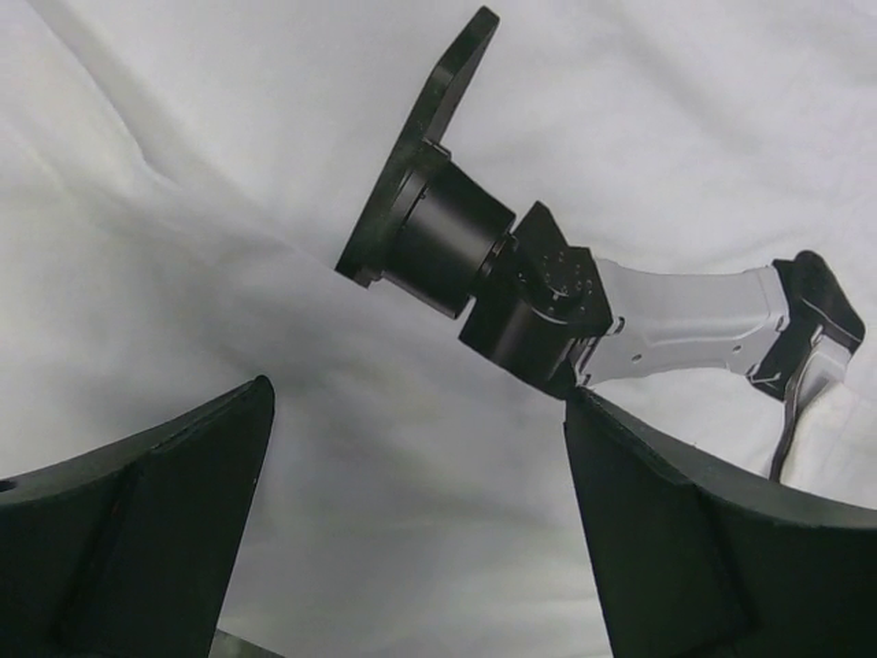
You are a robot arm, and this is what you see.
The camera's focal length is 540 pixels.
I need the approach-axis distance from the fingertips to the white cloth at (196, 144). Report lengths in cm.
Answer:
3.8 centimetres
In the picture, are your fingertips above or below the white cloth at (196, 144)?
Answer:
below
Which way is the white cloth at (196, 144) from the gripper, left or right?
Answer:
left
